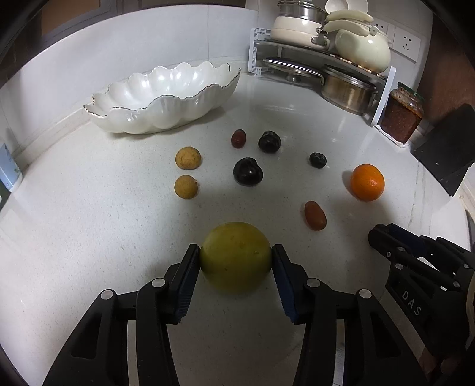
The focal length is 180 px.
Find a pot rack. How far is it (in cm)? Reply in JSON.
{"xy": [263, 47], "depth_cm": 41.3}
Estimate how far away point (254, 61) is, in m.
0.434
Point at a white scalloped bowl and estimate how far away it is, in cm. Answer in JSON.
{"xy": [164, 99], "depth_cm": 17.0}
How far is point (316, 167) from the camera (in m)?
0.206
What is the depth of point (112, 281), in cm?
11.6
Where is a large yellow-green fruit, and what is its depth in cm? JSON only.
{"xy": [234, 255], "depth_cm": 9.4}
